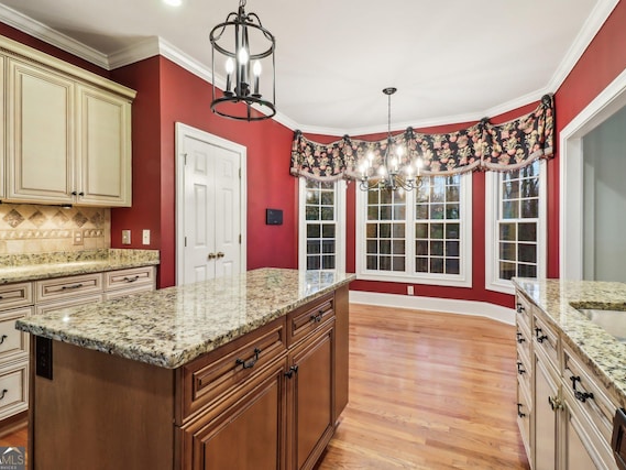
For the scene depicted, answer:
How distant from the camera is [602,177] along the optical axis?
331cm

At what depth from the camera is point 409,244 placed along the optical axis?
5.04 metres

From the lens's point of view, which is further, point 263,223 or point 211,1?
point 263,223

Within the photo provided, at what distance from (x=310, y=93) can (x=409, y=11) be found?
1623 millimetres

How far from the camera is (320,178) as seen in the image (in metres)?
5.15

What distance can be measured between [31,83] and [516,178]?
4.91 metres

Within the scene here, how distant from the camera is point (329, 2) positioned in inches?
91.6

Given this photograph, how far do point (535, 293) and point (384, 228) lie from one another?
3.65 metres

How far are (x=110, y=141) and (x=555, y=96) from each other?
172 inches

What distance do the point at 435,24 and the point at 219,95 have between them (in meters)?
2.08

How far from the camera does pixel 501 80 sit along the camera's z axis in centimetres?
356

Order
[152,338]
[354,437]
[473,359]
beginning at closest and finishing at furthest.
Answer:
[152,338] → [354,437] → [473,359]

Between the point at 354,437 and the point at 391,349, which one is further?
the point at 391,349

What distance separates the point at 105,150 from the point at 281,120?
244 centimetres

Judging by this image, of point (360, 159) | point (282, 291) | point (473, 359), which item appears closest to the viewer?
point (282, 291)

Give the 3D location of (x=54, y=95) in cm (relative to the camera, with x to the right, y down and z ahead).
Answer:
(-191, -103, 245)

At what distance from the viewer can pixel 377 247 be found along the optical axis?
525cm

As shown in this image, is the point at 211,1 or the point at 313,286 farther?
the point at 211,1

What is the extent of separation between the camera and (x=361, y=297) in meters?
5.26

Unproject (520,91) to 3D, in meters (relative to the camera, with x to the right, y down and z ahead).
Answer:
(2.33, -1.61, 3.82)

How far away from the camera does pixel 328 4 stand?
7.70ft

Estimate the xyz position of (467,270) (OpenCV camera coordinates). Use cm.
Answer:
(212, 49, 468)

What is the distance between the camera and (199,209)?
3.23 m
